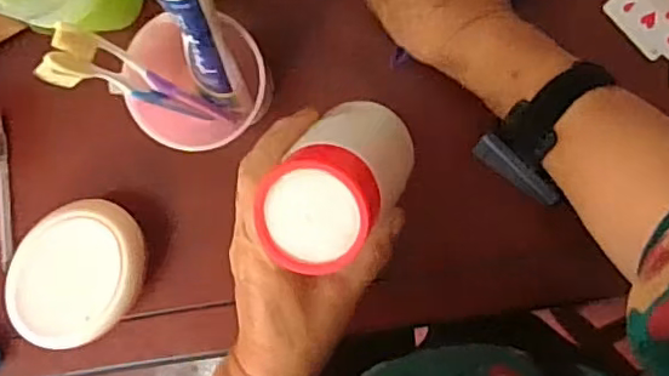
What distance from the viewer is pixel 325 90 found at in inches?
22.97

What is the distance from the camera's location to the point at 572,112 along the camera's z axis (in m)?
0.397

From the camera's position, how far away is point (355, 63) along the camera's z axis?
0.576 metres

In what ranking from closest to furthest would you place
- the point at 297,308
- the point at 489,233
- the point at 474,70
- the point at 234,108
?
the point at 297,308, the point at 474,70, the point at 234,108, the point at 489,233

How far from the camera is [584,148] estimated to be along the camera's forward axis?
0.391 m

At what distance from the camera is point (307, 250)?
0.335 metres

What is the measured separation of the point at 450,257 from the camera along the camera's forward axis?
585 millimetres

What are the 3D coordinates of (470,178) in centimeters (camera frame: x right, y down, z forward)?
(11.4, -0.8, 56.8)

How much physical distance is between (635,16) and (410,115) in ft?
0.620

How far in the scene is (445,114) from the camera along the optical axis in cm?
56.5

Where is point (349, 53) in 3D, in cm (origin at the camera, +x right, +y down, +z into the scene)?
(1.3, -11.3, 57.5)

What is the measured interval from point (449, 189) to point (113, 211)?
10.86 inches

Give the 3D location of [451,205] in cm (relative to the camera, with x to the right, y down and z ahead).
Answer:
(10.0, 1.5, 57.8)

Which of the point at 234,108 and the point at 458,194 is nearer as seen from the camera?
the point at 234,108

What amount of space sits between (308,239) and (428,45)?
0.192 metres

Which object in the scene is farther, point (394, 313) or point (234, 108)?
point (394, 313)

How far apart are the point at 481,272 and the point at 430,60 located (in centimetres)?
20.4

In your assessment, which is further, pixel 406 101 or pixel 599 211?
pixel 406 101

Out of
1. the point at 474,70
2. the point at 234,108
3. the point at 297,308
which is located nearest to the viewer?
the point at 297,308

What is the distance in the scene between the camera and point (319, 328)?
1.251ft

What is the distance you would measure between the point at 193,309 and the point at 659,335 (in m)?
0.388

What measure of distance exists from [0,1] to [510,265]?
41.9 cm

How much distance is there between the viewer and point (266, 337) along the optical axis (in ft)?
1.257
